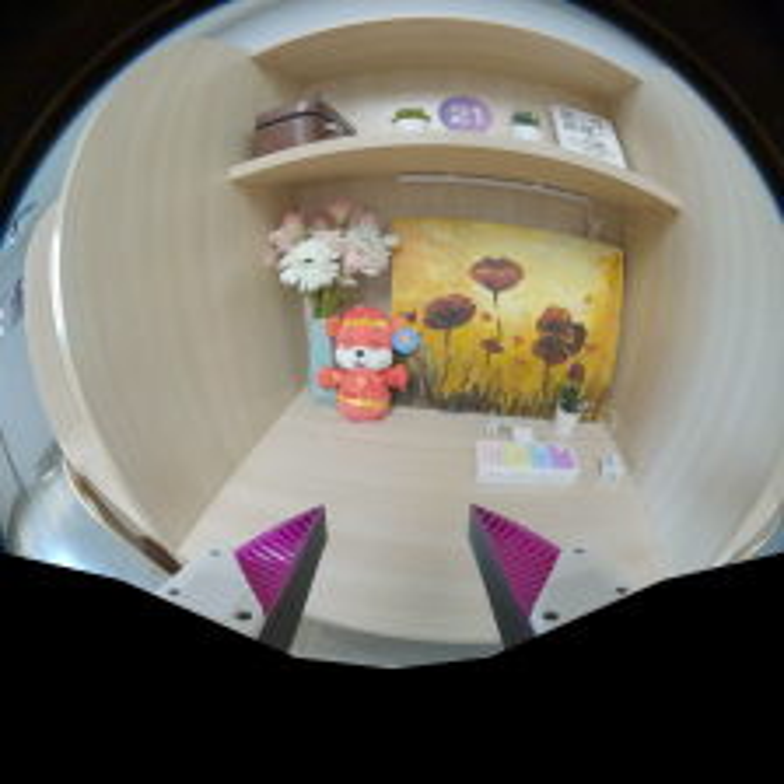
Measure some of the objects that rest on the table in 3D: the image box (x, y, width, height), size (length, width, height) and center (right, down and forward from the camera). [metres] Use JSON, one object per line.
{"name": "white pastel box", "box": [476, 441, 105, 42], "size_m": [0.186, 0.063, 0.038], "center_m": [0.229, 0.127, 0.474]}

